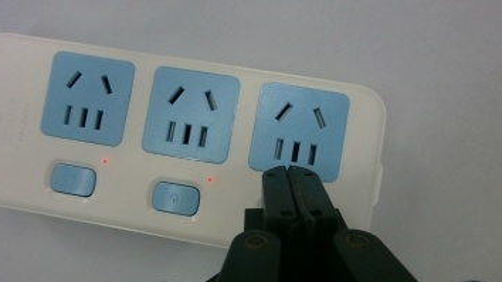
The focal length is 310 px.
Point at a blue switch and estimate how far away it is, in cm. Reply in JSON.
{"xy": [73, 179], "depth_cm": 12.1}
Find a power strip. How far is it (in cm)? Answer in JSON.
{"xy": [124, 139], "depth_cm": 12.0}
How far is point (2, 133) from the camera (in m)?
0.123
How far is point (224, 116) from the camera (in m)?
0.119
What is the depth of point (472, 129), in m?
0.144
